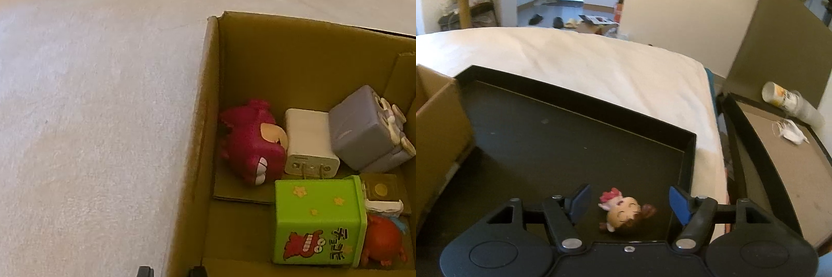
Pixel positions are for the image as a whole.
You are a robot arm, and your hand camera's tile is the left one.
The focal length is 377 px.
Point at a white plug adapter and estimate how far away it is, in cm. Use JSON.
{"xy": [309, 142], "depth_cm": 22.3}
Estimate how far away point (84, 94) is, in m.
0.318
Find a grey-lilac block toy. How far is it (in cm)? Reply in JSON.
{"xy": [370, 137], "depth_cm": 19.9}
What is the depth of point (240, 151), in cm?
21.3
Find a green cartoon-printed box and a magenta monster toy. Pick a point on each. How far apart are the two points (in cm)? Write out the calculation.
Green cartoon-printed box: at (319, 222), depth ≈ 17.1 cm
Magenta monster toy: at (251, 142), depth ≈ 21.0 cm
Difference in the image plane ≈ 5.0 cm
Depth difference = 21.0 - 17.1 = 3.9 cm
Straight-line distance = sqrt(difference in the image plane^2 + depth difference^2) = sqrt(5.0^2 + 3.9^2) = 6.3 cm
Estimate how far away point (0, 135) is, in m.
0.306
